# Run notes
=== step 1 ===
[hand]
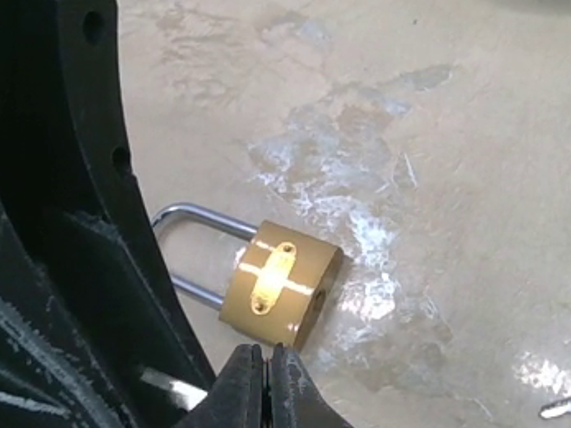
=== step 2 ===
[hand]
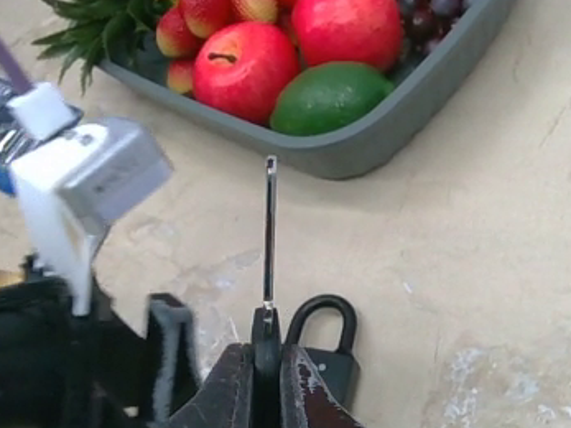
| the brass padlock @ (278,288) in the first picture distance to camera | 31.3 centimeters. |
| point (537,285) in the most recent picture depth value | 35.7 centimeters. |
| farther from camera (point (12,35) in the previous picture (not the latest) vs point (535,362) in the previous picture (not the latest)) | Point (535,362) in the previous picture (not the latest). |
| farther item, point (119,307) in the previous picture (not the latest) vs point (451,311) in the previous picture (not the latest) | Point (451,311) in the previous picture (not the latest). |
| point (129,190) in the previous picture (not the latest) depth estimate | 16.3 centimeters. |
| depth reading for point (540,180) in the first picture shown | 30.4 centimeters. |
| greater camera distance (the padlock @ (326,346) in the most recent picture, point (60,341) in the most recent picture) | The padlock @ (326,346) in the most recent picture. |
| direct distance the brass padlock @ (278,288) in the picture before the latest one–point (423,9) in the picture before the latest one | 17.4 centimeters. |
